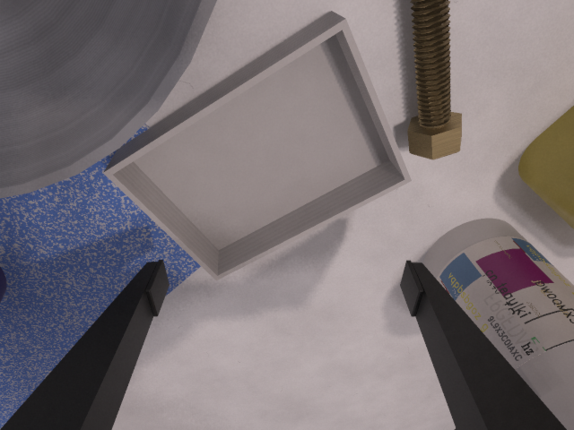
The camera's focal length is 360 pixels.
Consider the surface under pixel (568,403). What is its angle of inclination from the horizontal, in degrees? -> 60
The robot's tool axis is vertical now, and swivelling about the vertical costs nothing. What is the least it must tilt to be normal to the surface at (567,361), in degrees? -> 90
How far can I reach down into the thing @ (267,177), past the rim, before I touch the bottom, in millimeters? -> 17
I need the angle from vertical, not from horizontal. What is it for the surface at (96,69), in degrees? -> 48
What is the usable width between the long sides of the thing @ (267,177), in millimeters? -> 61
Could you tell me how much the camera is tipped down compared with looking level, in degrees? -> 54
